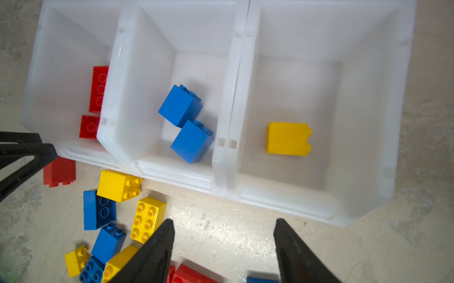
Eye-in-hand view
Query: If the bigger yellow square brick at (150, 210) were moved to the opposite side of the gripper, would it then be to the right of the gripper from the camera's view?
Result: yes
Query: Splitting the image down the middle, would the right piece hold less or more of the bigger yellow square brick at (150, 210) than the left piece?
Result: less
